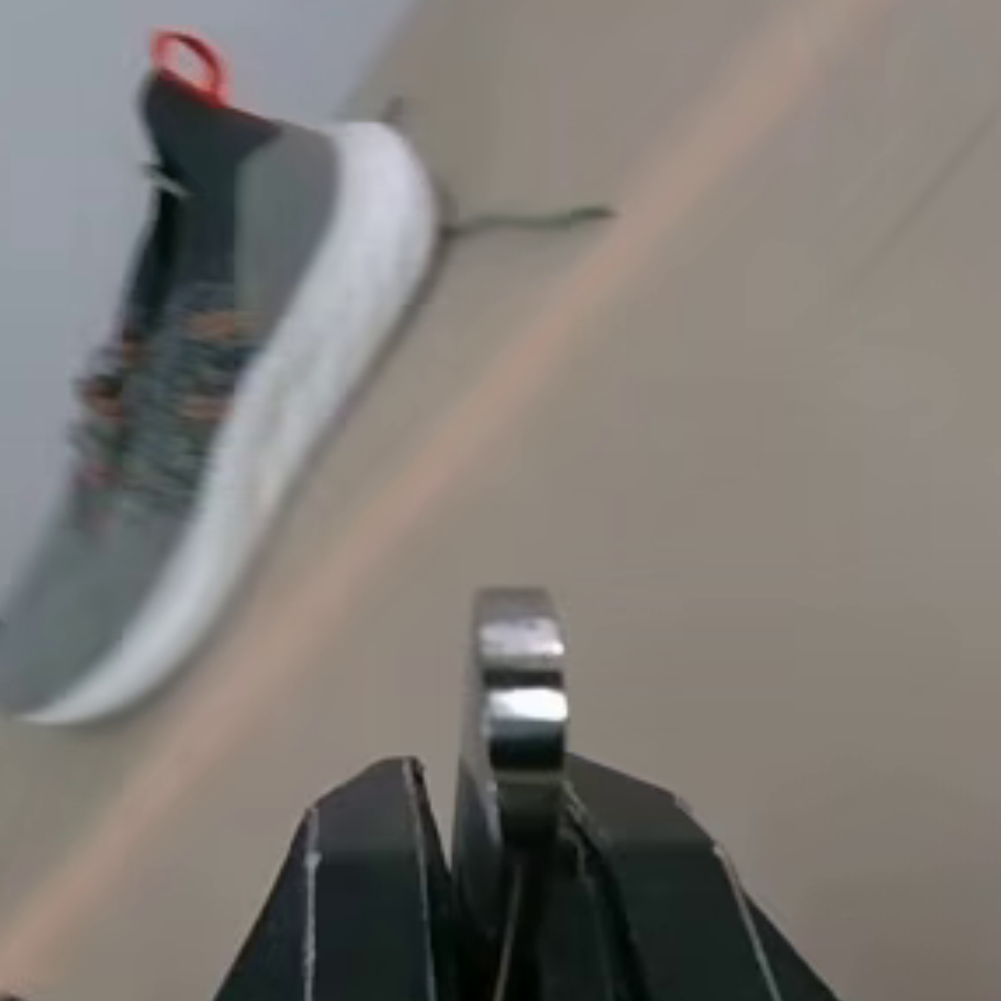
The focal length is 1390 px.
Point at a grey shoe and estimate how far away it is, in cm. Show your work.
Position in the image: (288, 239)
Opposite edges: (129, 705), (301, 128)
Size in the image = √((301 - 129)² + (705 - 128)²) = 602 px
True size ≈ 22.4 cm
Depth = focal length × true size / size in the image = 1390 × 22.4 / 602 = 51.7 cm
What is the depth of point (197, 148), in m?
0.481
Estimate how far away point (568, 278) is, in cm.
43.4
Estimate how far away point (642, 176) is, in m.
0.424
